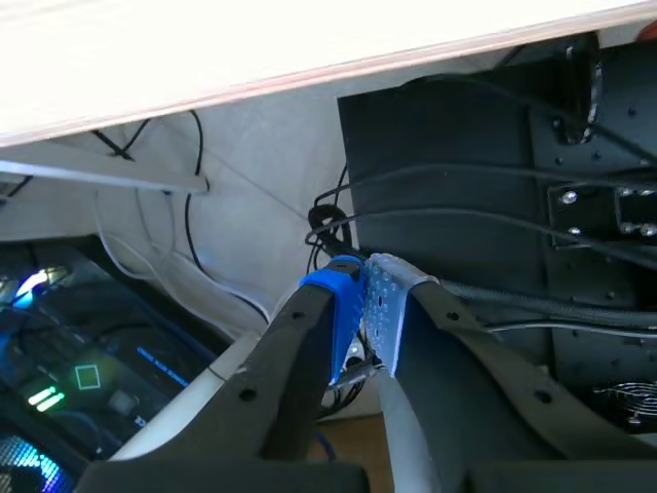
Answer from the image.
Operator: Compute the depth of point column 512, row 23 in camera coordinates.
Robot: 12.8 centimeters
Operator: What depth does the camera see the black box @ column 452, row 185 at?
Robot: 35.8 centimeters
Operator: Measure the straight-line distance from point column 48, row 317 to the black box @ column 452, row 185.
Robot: 83.6 centimeters
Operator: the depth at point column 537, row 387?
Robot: 6.7 centimeters
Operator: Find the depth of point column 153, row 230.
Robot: 92.1 centimeters
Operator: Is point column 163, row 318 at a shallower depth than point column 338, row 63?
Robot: no
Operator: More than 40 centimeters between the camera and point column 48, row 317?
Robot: yes
